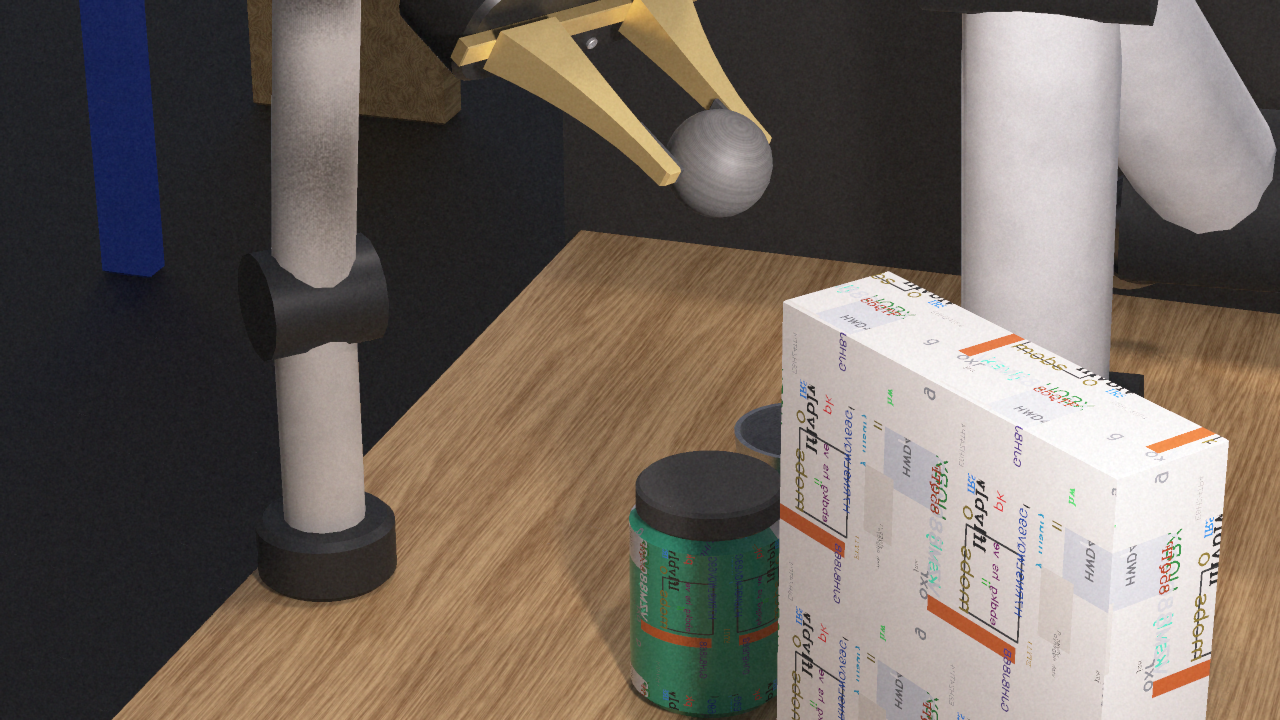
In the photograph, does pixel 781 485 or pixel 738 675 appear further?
pixel 738 675

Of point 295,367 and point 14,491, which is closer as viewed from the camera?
point 295,367

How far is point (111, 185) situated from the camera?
354.1cm

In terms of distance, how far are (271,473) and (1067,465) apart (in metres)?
2.090

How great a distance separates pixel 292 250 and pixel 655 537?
0.789 feet

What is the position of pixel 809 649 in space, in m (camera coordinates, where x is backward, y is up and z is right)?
(-1.249, -0.122, 0.071)

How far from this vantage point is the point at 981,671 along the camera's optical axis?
3.776 feet

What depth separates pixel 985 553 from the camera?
44.51 inches

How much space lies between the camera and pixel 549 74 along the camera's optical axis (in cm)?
108.1

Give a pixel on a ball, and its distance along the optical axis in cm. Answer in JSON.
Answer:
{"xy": [720, 163], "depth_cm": 107.1}

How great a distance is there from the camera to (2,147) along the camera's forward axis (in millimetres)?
4002

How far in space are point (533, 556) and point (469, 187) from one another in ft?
7.428

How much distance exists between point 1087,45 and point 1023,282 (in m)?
0.133

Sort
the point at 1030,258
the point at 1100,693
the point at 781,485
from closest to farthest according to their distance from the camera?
the point at 1100,693
the point at 781,485
the point at 1030,258

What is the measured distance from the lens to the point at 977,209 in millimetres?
1402

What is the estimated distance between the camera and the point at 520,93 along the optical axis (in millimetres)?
4192

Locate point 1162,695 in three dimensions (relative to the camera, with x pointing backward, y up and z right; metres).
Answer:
(-1.112, -0.125, 0.195)

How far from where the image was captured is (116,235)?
3.567m
